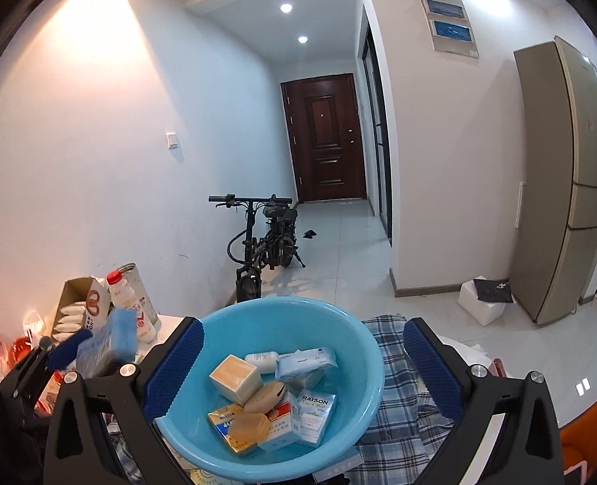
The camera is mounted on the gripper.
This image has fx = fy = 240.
1. How far away from the viewer does the basin at 292,321 sit? Tell me briefly.
Roughly 0.39 m from the viewpoint.
2. Which one is deeper in the image, the plaid cloth at 397,376 or the red-capped bottle at 125,297? Tell me briefly.
The red-capped bottle, it's more distant.
3. distance camera the spot at pixel 239,243
Tell me briefly.
About 1.93 m from the camera.
4. I need the actual distance from the bicycle at 264,239 to the RAISON box at 313,413, not the on-screen one. Tell me briefly.
Roughly 1.44 m.
5. Of the beige box at 234,379 and the spot at pixel 387,219, which has the smaller depth? Tell me briefly.
Closer: the beige box at 234,379
6. What distance separates the bicycle at 264,239 from the camera? Tell me briefly.
The bicycle at 264,239 sits about 1.66 m away.
7. Which is closest to the camera between the wipes pack at 306,362 and the RAISON box at 313,413? Tell me briefly.
That's the RAISON box.
8. Along the viewing direction, how far away is the spot at pixel 457,312? Tell me briefly.
1.29 m, roughly.
